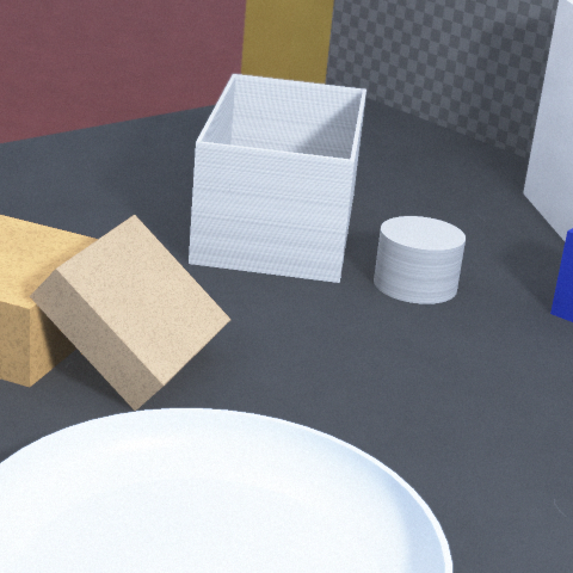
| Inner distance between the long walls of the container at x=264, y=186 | 89 mm |
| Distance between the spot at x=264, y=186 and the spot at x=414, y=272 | 102 mm |
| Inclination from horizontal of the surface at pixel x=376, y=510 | 43° |
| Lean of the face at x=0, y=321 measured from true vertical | 0° |
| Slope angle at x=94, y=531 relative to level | 0° |
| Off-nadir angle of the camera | 65° |
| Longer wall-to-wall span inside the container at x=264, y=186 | 147 mm |
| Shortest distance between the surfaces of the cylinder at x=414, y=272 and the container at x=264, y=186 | 20 mm |
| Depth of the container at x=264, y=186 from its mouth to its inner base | 76 mm |
